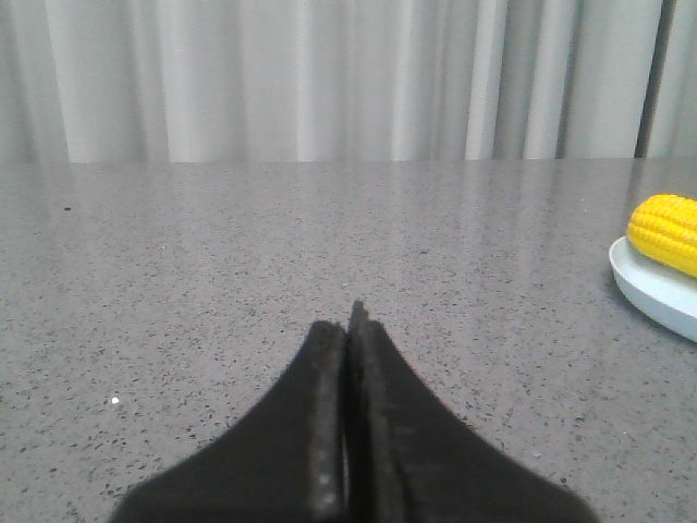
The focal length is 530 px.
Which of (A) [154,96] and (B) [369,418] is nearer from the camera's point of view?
(B) [369,418]

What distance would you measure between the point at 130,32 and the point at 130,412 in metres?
0.588

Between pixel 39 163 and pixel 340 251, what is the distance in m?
0.520

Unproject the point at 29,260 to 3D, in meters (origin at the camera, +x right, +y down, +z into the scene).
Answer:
(-0.247, 0.018, 0.416)

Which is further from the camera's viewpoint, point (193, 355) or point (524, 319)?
point (524, 319)

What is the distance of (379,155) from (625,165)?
1.088 ft

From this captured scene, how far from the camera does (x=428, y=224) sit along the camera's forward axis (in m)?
0.493

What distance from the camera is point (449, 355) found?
29.1cm

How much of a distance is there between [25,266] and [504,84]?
2.012 ft

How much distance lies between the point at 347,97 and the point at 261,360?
1.699 feet

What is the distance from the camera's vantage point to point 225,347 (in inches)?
11.76

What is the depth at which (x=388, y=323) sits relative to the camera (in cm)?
32.3

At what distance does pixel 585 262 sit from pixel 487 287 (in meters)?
0.098

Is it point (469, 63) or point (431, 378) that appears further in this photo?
point (469, 63)

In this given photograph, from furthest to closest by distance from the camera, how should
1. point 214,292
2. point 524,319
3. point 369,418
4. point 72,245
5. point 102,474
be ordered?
1. point 72,245
2. point 214,292
3. point 524,319
4. point 102,474
5. point 369,418

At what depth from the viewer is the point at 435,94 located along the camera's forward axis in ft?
2.410

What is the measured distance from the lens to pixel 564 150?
2.624ft

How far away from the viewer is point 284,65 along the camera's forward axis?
701 millimetres

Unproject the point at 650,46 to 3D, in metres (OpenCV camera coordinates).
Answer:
(0.404, -0.256, 0.721)

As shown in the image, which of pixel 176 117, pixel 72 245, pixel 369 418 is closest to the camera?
pixel 369 418

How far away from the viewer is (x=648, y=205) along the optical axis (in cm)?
38.4

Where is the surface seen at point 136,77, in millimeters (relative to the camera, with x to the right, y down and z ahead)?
(-280, -210, 708)

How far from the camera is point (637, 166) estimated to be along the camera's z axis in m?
0.725
